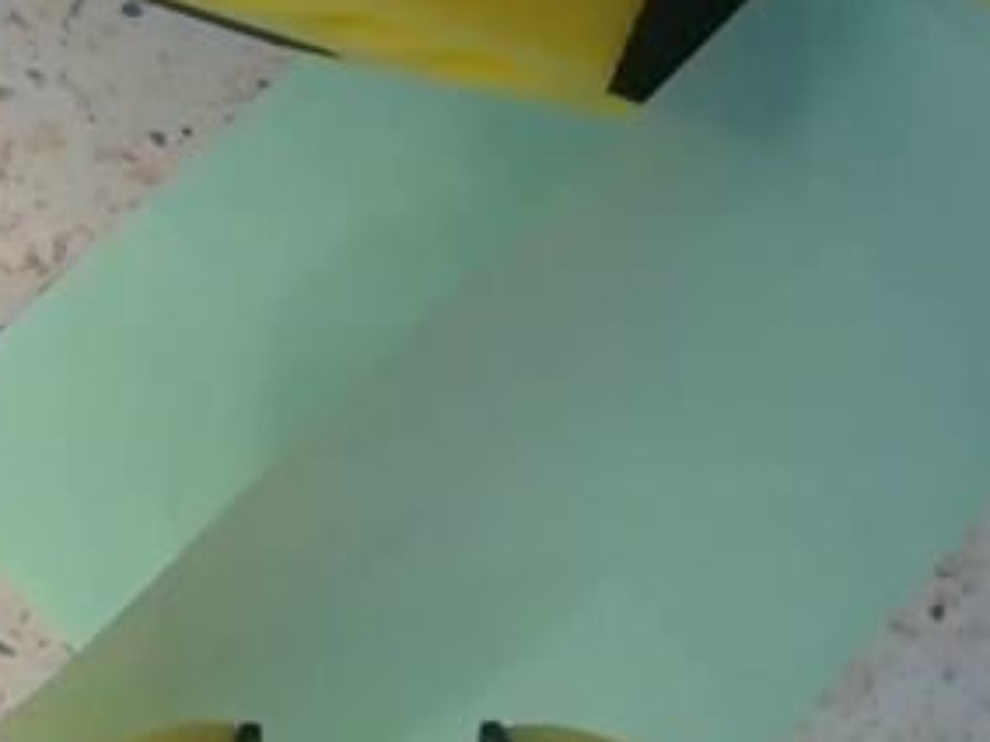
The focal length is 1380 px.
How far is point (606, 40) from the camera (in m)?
0.095
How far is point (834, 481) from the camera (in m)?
0.165
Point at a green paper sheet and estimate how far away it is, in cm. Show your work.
Location: (662, 463)
Edges: (456, 290), (837, 671)
Span in the image = √((837 − 456)² + (671 − 290)²) = 539 px
Real span ≈ 6.6 cm
Depth = focal length × real span / span in the image = 1380 × 6.6 / 539 = 16.9 cm
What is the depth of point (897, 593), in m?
0.166
